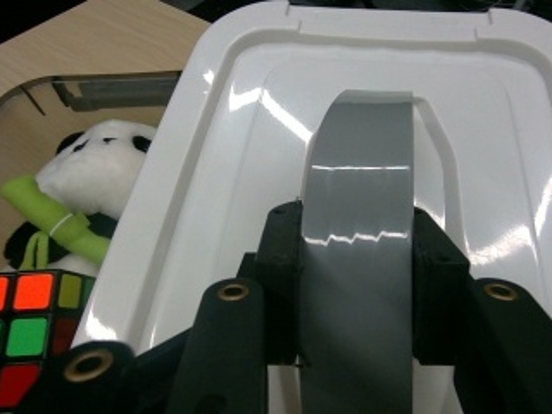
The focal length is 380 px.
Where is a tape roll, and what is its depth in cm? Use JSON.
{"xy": [359, 225], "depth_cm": 7.9}
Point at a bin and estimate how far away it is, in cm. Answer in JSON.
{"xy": [76, 85], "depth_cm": 28.1}
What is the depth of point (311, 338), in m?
0.077
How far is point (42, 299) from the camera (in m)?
0.157
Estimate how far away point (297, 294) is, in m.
0.074
